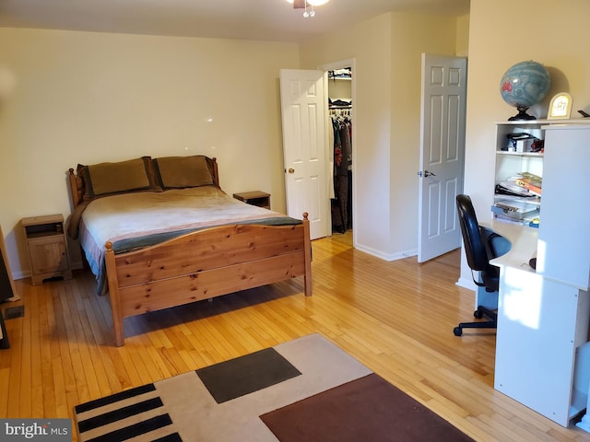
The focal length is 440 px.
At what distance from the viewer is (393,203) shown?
454 centimetres

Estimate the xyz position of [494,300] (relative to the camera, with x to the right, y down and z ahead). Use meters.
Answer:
(1.47, 0.59, 3.26)

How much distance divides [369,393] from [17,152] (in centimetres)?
395

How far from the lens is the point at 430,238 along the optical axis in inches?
176

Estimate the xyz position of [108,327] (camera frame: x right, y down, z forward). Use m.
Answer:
(-1.39, 0.79, 3.31)

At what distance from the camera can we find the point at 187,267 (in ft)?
10.4

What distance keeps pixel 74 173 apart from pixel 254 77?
7.56 feet

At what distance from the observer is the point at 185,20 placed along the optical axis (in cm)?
412

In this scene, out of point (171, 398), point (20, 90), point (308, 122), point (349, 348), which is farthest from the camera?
point (308, 122)

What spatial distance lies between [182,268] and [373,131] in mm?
2493

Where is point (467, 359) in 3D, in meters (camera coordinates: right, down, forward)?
(1.05, 0.84, 2.70)

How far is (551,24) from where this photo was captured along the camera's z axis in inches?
115

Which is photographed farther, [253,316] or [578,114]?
[253,316]

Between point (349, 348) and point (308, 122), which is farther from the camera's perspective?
point (308, 122)

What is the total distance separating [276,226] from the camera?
11.6 ft

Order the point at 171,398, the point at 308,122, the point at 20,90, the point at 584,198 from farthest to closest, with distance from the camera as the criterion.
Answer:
the point at 308,122 > the point at 20,90 > the point at 171,398 > the point at 584,198

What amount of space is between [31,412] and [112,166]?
2.77 metres

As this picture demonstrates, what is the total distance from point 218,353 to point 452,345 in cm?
151

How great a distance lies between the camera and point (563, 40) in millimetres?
2867

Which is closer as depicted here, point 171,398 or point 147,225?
point 171,398

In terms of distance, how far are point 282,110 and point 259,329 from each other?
2.76 metres

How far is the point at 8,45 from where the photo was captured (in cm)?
413

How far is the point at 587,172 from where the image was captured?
73.9 inches
